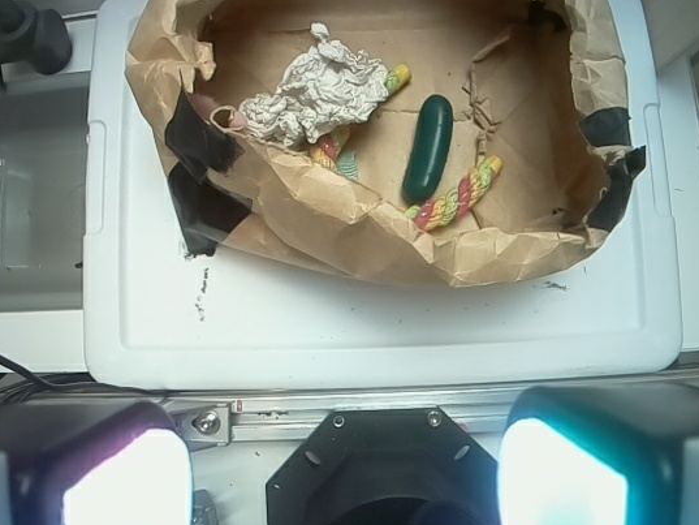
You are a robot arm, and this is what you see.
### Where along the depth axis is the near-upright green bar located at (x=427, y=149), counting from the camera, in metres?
0.287 m

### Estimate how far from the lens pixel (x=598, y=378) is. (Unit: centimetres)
28.6 cm

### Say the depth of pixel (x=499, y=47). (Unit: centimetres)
30.4 cm

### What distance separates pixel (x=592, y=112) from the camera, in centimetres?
20.8 cm

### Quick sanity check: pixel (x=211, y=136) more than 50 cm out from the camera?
No

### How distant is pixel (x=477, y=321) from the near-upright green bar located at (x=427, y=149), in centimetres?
11.9 cm

